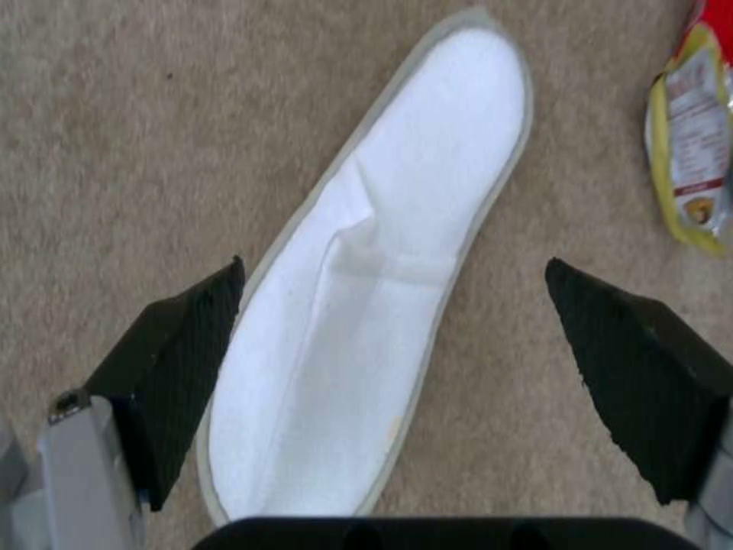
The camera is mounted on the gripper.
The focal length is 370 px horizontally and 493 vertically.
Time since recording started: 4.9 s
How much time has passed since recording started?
4.9 s

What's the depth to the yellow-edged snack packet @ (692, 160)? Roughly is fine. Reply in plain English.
It's 239 mm away.

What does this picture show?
A white slipper with a grey edge lies on a beige-brown carpet between two black gripper fingers, with part of a red and yellow packet at the upper right.

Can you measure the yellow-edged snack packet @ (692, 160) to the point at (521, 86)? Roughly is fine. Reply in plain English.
119 mm

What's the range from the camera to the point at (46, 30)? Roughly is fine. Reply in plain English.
Around 211 mm.

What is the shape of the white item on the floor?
A long, rounded shoe-sole shape

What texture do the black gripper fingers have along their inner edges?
Ridged, with fine bumps

